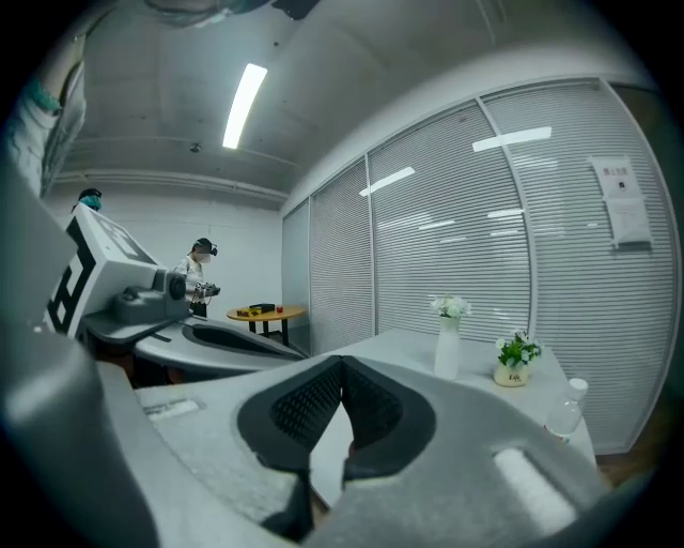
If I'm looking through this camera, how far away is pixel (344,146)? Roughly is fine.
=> 69 in
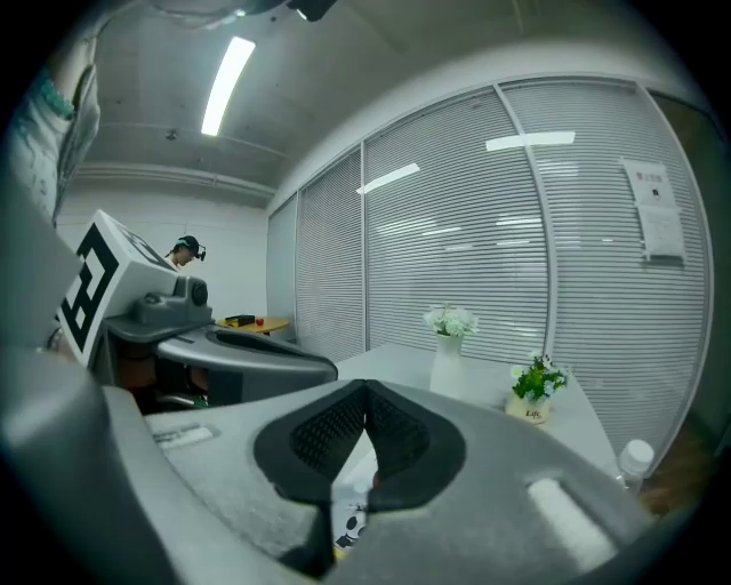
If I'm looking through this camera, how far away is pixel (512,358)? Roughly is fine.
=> 26 in
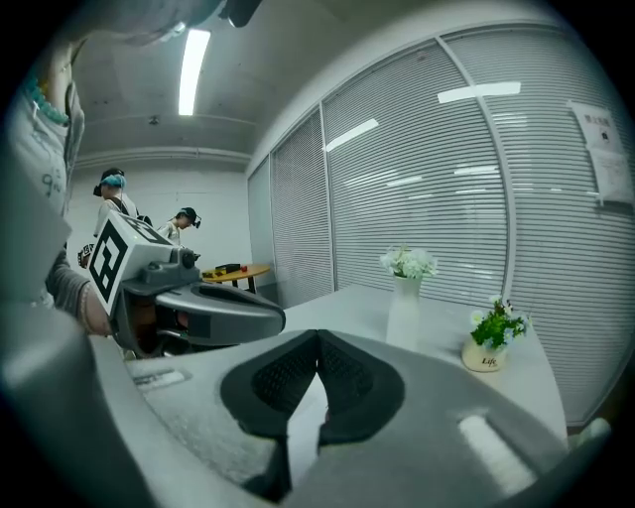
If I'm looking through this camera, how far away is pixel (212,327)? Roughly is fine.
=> 3 in
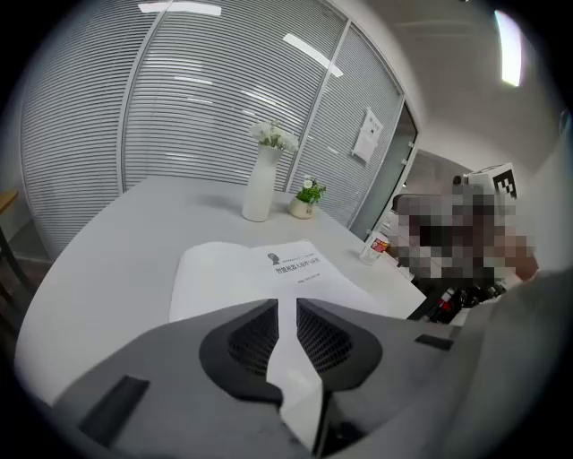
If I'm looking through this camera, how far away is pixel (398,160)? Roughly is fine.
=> 71 in
